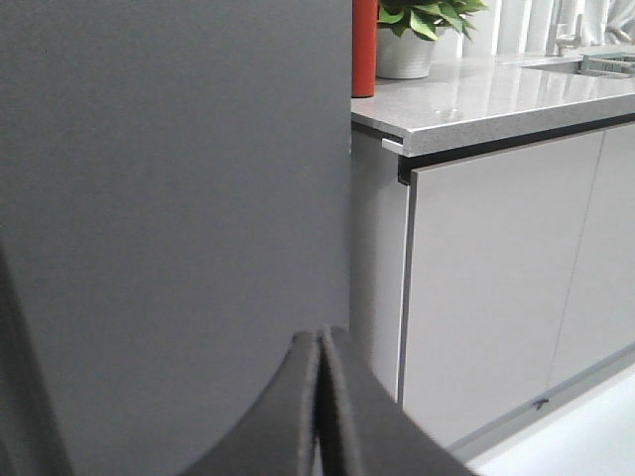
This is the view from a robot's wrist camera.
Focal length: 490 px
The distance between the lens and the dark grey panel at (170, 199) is 60 centimeters.
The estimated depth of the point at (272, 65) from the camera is 61 centimeters.
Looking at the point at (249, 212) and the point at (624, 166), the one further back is the point at (624, 166).
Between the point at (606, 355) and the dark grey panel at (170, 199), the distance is 148 centimeters.
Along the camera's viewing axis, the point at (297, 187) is 69 centimeters out.
